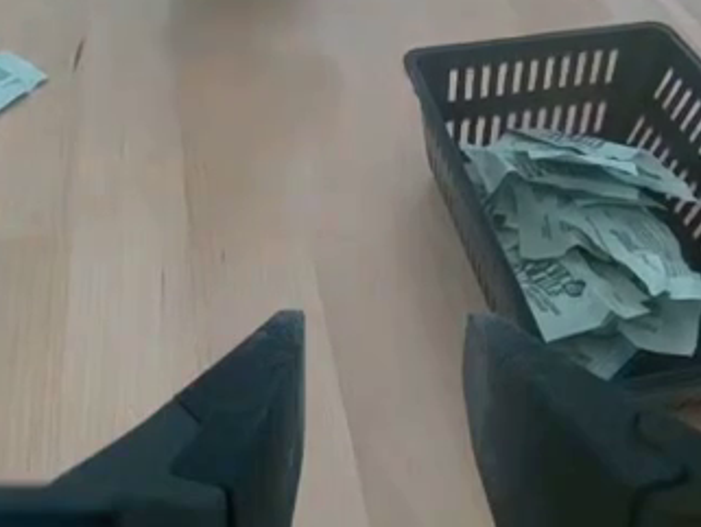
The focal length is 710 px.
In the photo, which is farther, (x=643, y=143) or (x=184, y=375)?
(x=643, y=143)

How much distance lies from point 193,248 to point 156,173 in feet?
0.158

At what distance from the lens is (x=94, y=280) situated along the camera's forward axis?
0.887ft

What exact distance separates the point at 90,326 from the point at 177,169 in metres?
0.086

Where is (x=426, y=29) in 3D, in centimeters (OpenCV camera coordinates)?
(4.1, -12.7, 38.1)

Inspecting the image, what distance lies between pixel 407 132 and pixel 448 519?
177 millimetres

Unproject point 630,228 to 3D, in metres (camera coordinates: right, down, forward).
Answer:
(0.097, -0.012, 0.249)

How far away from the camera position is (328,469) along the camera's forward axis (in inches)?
8.91

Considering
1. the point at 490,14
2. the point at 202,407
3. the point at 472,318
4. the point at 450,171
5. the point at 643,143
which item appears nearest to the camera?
the point at 202,407

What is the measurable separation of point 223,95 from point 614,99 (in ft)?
0.592

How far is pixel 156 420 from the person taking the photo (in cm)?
6.8

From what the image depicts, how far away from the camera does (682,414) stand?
0.238m

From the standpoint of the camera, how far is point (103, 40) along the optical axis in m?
0.370

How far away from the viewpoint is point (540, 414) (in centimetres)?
8.0

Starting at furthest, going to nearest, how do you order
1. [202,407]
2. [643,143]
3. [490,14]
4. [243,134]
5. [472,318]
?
[490,14] → [243,134] → [643,143] → [472,318] → [202,407]

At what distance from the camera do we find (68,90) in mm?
343

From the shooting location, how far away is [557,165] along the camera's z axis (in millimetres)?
260

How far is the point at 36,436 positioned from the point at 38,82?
0.644ft

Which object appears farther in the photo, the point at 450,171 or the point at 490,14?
the point at 490,14

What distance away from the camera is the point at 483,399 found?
9.7 centimetres

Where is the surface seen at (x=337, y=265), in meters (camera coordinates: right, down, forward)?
(-0.006, 0.001, 0.277)

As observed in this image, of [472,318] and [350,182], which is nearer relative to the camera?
[472,318]

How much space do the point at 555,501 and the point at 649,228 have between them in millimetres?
197
